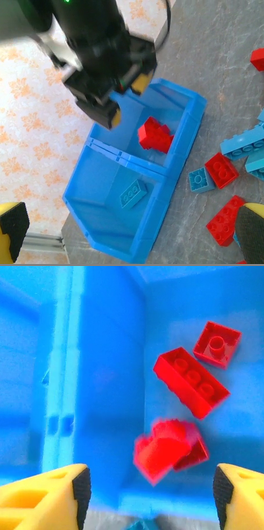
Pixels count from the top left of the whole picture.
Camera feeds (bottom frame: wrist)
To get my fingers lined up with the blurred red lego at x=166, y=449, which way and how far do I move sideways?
Right by 0.9 cm
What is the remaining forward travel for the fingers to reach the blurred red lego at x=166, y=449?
3.5 cm
